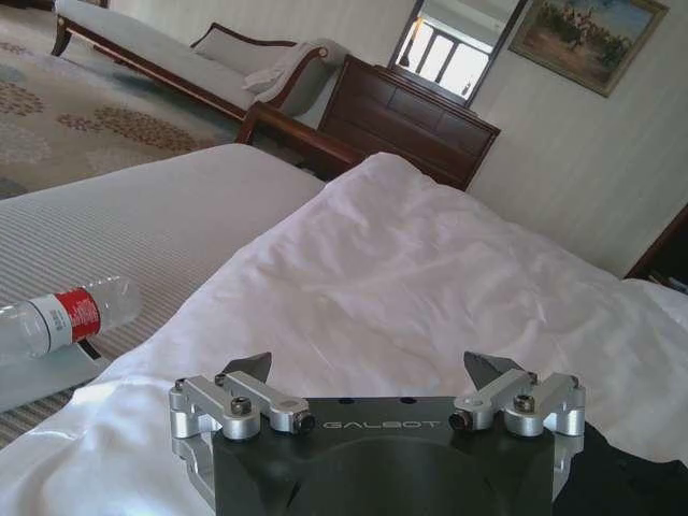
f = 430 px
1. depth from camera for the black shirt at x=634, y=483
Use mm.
Around 442 millimetres
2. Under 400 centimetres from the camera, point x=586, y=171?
Yes
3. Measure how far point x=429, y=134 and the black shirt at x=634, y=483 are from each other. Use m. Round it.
Around 2.68 metres
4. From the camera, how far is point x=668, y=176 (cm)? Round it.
Around 308 centimetres
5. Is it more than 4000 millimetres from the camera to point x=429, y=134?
No
